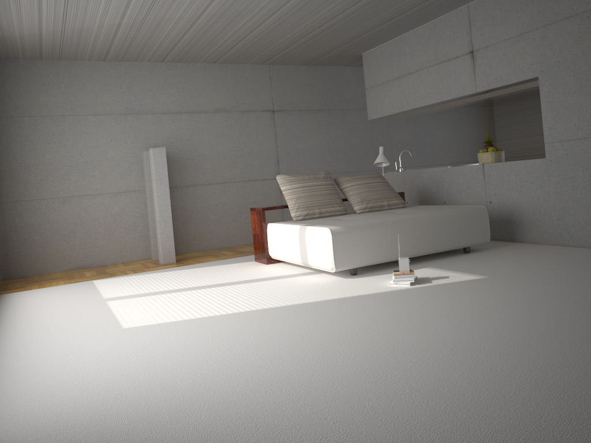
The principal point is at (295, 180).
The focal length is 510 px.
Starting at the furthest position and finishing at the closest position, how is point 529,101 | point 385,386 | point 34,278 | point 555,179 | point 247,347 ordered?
point 529,101 → point 34,278 → point 555,179 → point 247,347 → point 385,386

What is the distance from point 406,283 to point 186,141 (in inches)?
200

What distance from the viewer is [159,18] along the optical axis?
621 cm

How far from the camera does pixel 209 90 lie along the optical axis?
8.65 metres

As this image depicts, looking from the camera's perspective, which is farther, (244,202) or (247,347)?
(244,202)

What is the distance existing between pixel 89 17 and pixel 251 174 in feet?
12.6

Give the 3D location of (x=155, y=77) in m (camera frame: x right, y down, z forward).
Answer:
(-2.27, -1.68, 8.27)

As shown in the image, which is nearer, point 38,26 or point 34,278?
point 38,26

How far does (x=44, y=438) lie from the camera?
7.23 feet

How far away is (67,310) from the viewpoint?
15.7 ft

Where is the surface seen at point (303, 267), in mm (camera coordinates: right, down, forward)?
(91, 1014, 5965)

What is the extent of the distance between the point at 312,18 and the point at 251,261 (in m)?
3.33

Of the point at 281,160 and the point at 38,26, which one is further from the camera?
the point at 281,160

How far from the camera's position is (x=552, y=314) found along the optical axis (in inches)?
130

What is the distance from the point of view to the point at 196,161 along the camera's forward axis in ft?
27.9

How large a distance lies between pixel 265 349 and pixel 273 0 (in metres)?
4.24

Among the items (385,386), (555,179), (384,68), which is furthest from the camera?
(384,68)

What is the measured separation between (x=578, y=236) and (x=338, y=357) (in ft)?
13.2

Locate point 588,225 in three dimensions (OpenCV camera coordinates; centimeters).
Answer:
(317, 49, 551)

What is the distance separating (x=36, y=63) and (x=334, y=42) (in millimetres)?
4495

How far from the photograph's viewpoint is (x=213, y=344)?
3.32 meters

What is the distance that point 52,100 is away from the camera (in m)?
7.58

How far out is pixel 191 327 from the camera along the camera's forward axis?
12.4ft
